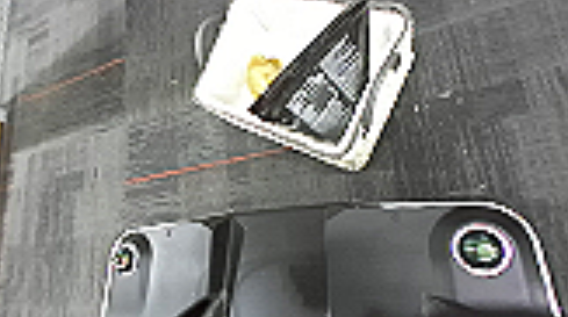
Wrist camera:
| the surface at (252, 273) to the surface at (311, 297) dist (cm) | 10.4 |
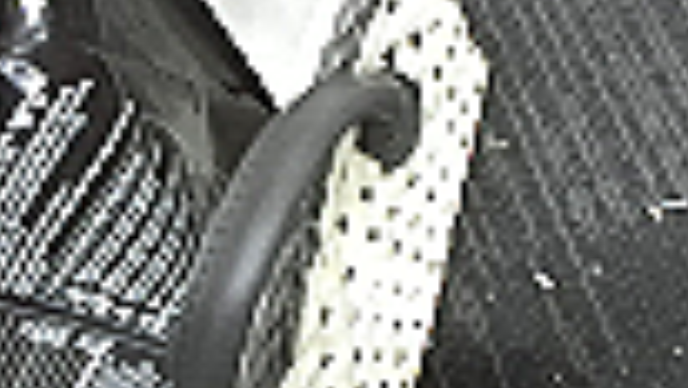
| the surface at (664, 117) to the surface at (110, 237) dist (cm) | 25.2 |
